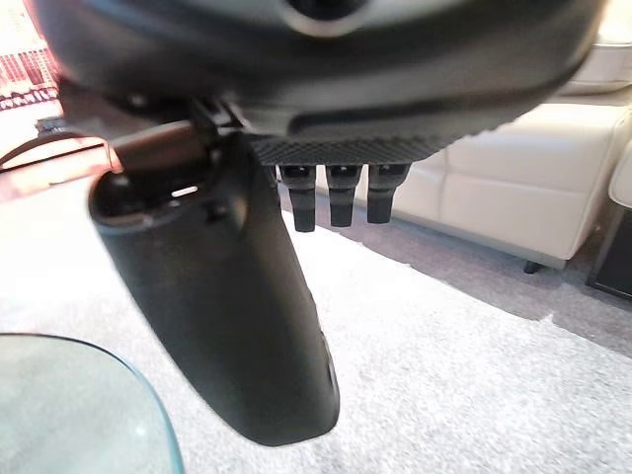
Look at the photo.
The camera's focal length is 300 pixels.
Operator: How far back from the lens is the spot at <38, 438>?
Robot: Approximately 188 mm.
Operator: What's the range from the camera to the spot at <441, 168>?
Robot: Approximately 708 mm.
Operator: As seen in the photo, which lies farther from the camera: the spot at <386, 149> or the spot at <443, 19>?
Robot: The spot at <386, 149>.
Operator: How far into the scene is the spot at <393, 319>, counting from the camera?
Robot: Approximately 653 mm.
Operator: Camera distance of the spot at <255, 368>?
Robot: Approximately 82 mm.
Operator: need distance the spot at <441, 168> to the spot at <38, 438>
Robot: Approximately 768 mm.
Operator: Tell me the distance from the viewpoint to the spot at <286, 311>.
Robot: Approximately 78 mm.
